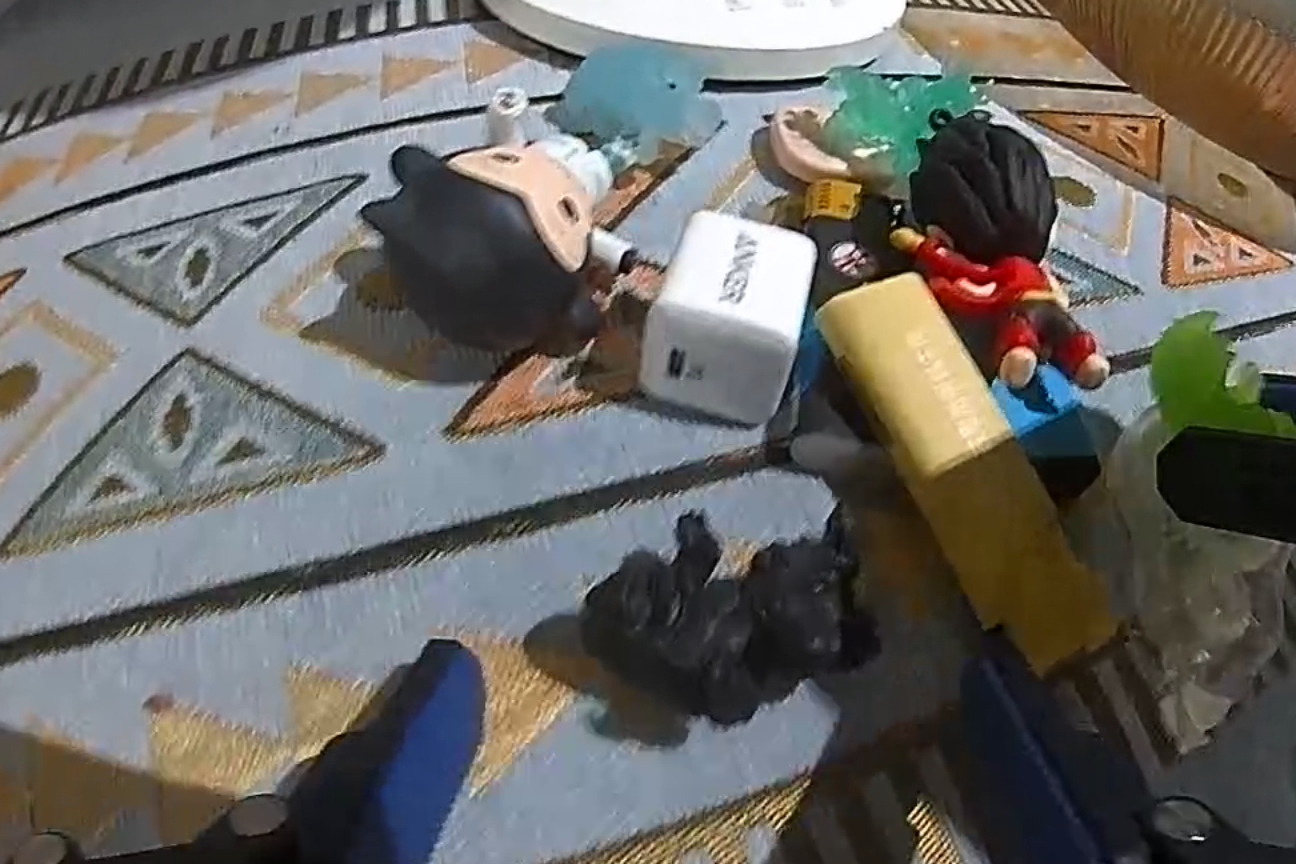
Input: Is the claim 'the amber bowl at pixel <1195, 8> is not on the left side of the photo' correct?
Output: yes
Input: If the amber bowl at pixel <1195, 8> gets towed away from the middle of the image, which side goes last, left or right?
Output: left
